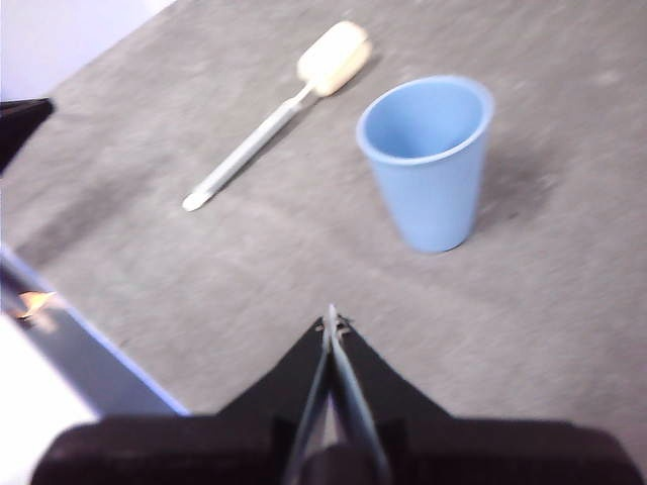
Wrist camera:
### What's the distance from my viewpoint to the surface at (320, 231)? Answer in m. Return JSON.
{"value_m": 0.400}

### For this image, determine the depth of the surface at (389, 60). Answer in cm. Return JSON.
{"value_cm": 54.1}

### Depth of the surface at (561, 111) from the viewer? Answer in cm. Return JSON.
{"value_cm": 41.1}

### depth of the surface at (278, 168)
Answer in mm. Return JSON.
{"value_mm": 471}

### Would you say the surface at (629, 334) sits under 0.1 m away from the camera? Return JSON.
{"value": false}

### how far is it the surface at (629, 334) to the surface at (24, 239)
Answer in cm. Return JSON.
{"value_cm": 57.2}

